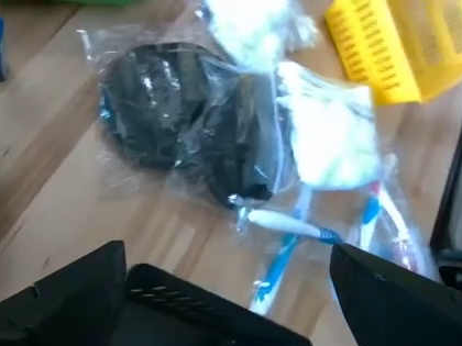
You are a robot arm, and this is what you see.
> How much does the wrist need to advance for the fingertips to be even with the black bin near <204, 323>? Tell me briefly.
The axial distance from the jaws to the black bin near <204, 323> is 7 cm.
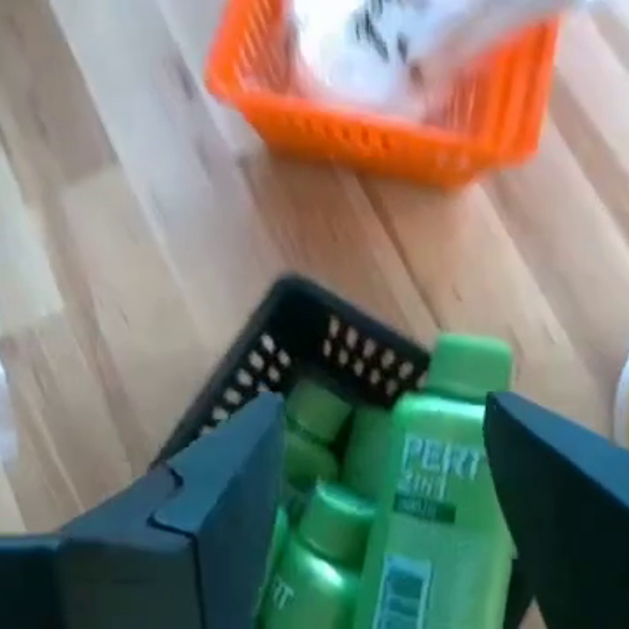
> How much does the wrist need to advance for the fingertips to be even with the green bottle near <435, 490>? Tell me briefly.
The axial distance from the jaws to the green bottle near <435, 490> is 2 cm.
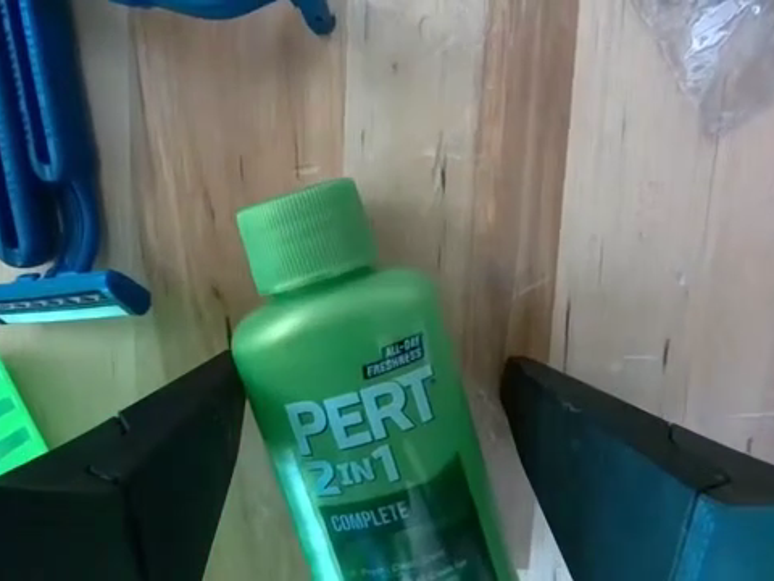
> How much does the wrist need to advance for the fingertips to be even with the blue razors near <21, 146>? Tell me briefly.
The axial distance from the jaws to the blue razors near <21, 146> is 1 cm.
